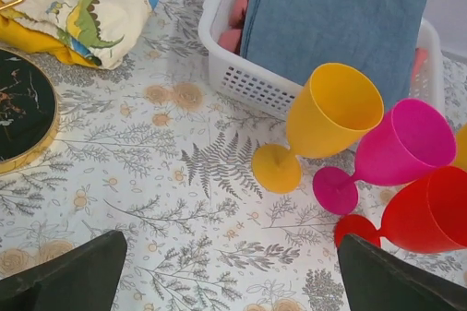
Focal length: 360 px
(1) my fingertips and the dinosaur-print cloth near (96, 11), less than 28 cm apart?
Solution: no
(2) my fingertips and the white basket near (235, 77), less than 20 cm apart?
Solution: no
